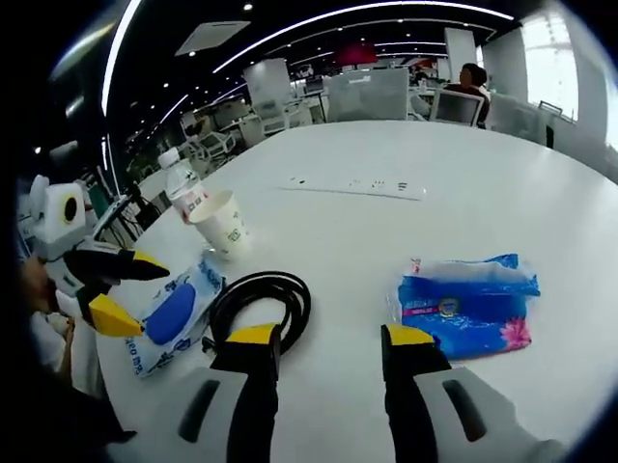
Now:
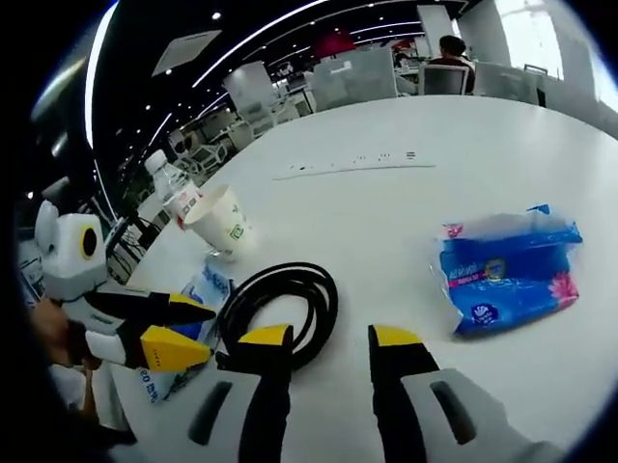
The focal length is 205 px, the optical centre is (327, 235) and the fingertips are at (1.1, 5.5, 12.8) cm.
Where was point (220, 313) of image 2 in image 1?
[211, 304]
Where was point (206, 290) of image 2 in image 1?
[200, 282]
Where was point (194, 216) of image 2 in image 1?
[198, 216]
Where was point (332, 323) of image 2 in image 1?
[303, 327]
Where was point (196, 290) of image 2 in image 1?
[190, 280]
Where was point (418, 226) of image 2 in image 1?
[392, 256]
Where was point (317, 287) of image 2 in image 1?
[294, 295]
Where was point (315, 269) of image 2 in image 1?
[294, 279]
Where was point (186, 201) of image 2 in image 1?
[193, 199]
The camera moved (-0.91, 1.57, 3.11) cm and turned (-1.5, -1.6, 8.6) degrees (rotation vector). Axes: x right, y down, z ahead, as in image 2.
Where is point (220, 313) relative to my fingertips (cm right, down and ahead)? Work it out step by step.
Match in image 1: (211, 304)
Lens distortion: too large to triangulate
Depth by eye ≈ 17.5 cm
Right of the camera ≈ -10.8 cm
Down from the camera ≈ 7.9 cm
From the fingertips = (right, down, depth) − fingertips = (-10.8, 7.9, 17.5) − (1.1, 5.5, 12.8) = (-11.9, 2.4, 4.7) cm
Would closing now pinch that exact spot? no
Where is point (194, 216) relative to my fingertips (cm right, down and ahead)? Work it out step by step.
Match in image 1: (198, 216)
Lens distortion: too large to triangulate
Depth by eye ≈ 21.9 cm
Right of the camera ≈ -16.9 cm
Down from the camera ≈ -2.5 cm
From the fingertips = (right, down, depth) − fingertips = (-16.9, -2.5, 21.9) − (1.1, 5.5, 12.8) = (-18.0, -8.0, 9.1) cm
Would closing now pinch that exact spot? no
